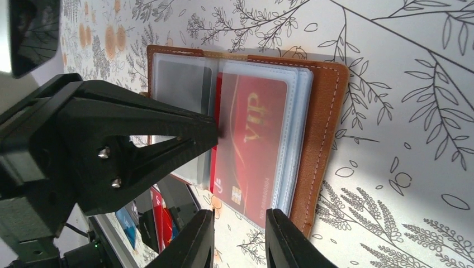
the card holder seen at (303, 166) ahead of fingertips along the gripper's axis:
3 cm
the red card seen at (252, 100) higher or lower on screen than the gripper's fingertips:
higher
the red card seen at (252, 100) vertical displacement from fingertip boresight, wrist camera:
3 cm up
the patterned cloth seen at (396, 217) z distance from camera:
10 cm
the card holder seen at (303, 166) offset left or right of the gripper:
3 cm to the right
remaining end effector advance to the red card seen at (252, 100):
6 cm
